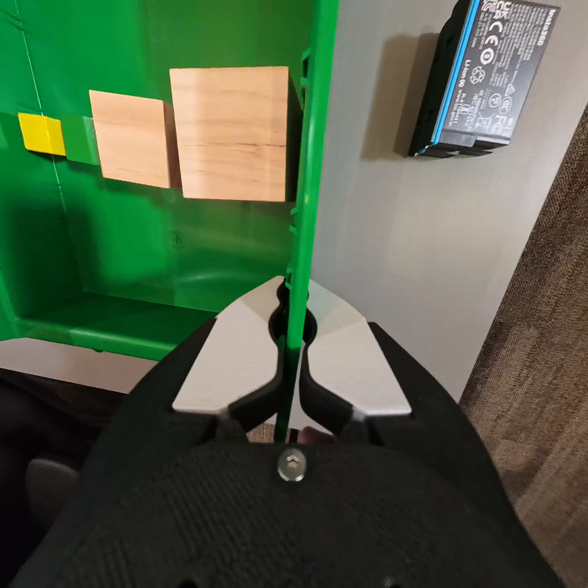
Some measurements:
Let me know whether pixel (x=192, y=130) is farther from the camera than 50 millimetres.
yes
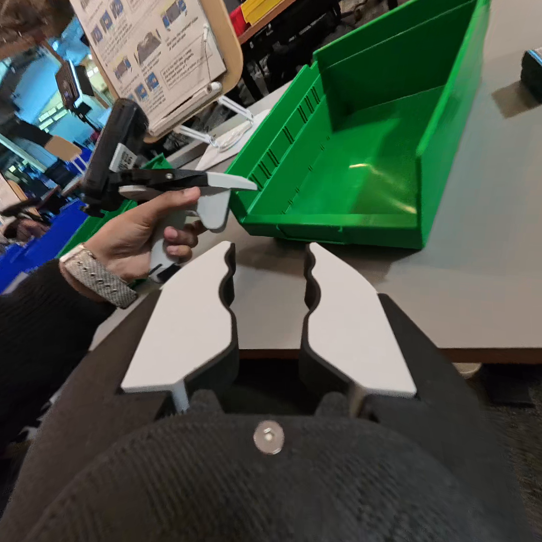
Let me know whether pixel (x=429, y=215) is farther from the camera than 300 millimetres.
no
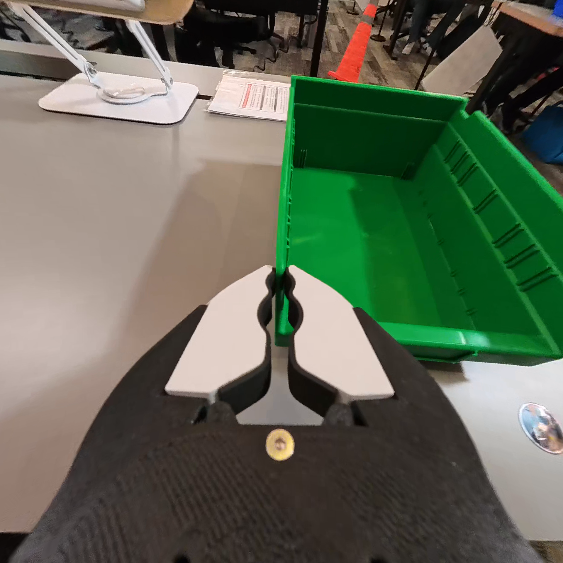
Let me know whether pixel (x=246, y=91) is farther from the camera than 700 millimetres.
no
